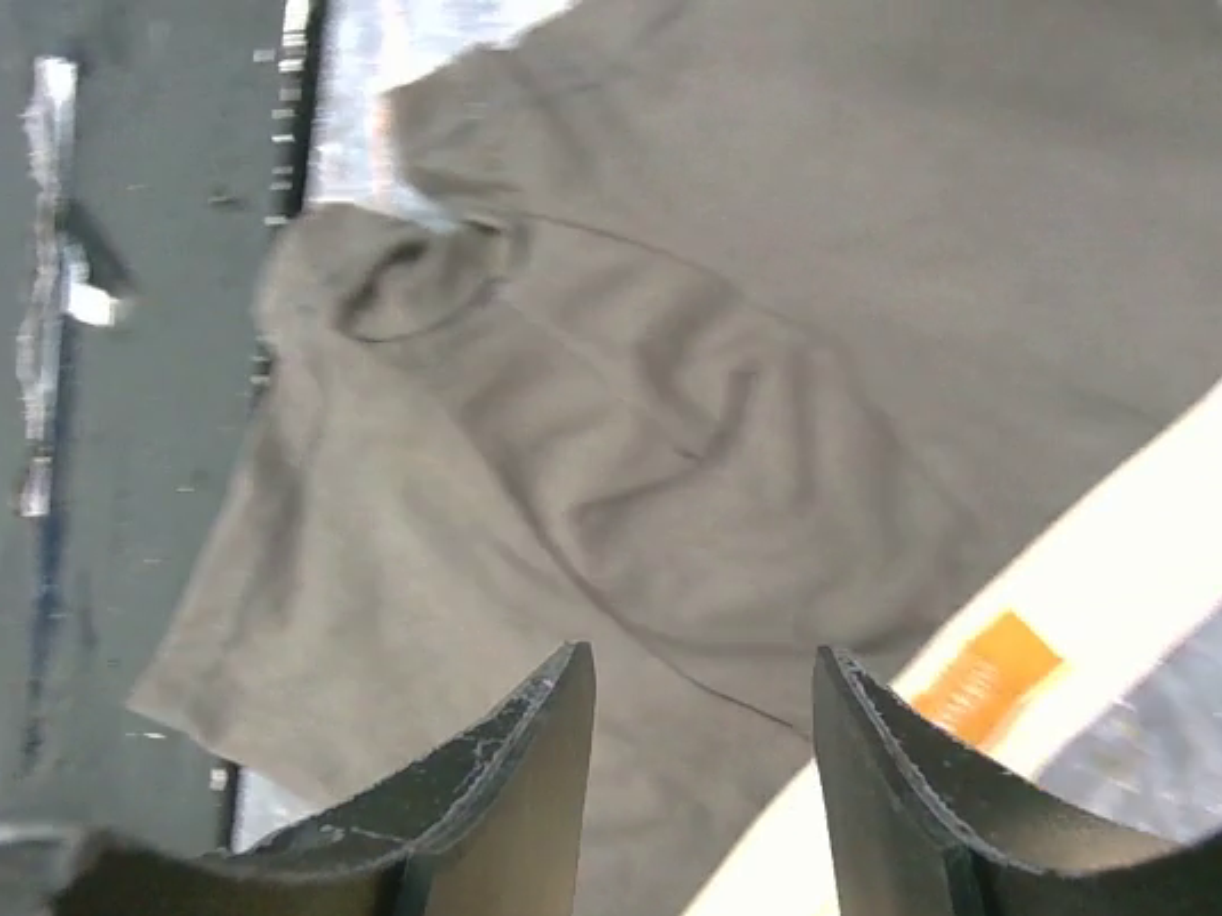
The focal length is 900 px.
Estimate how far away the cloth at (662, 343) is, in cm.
24.5
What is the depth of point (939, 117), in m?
0.229
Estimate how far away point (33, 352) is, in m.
0.255
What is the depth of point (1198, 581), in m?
0.240
